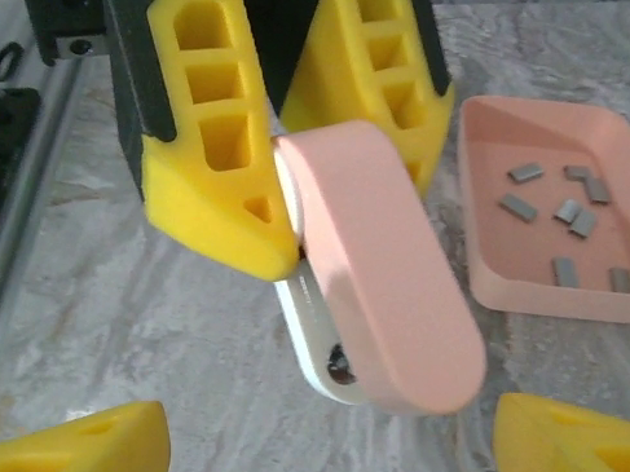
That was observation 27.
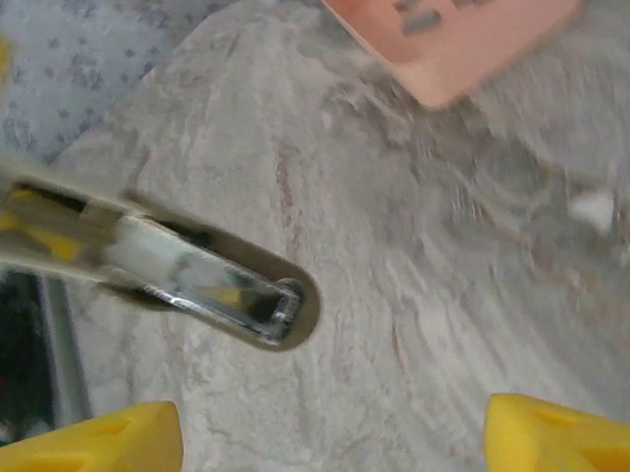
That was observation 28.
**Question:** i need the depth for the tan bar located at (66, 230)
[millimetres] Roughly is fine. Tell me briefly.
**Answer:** About 122 millimeters from the camera.

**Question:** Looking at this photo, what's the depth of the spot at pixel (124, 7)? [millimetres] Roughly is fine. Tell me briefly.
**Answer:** 620 millimeters.

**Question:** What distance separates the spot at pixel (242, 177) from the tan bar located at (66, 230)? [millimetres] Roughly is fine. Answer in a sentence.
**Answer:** I'd say 273 millimeters.

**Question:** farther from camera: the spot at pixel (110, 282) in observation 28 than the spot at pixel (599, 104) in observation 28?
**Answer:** no

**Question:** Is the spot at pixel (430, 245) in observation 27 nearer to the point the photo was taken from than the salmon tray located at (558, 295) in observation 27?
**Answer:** yes

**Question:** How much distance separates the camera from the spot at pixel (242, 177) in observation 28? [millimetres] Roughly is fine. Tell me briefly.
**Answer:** Looks like 391 millimeters.

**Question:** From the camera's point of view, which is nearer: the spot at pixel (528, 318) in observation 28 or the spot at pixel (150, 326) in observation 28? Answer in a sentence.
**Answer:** Pretty sure it's the spot at pixel (528, 318) in observation 28.

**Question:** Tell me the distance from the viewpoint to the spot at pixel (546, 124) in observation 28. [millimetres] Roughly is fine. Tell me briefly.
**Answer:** 270 millimeters or so.

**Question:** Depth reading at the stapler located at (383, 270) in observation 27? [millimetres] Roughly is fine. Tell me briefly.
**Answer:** Somewhere near 95 millimeters.

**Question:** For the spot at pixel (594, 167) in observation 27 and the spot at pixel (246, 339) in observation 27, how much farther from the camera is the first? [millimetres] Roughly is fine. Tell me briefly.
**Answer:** By about 96 millimeters.

